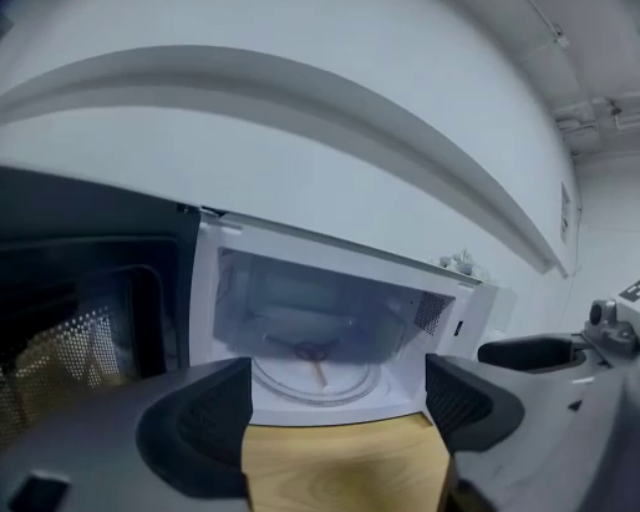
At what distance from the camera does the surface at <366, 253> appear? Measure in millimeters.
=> 173 mm.
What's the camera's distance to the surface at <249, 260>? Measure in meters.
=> 0.393 m.
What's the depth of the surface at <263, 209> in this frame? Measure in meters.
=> 0.594 m.
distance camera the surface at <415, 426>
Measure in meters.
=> 0.210 m.
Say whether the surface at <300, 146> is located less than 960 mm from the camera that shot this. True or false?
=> True.
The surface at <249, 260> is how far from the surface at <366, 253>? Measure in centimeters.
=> 29.4 cm.
